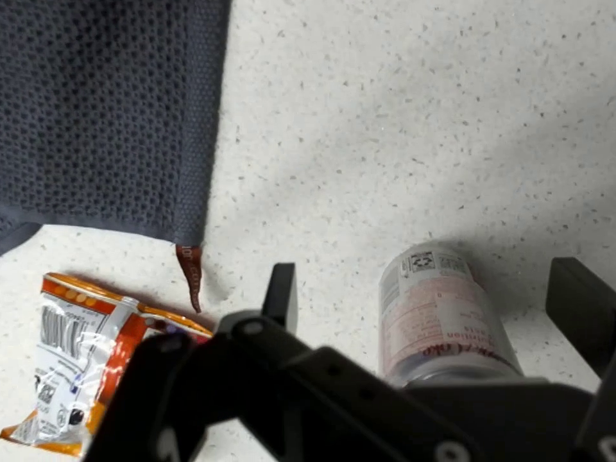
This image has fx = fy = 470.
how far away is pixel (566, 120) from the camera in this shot 213 millimetres
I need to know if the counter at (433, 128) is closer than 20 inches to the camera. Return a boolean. True
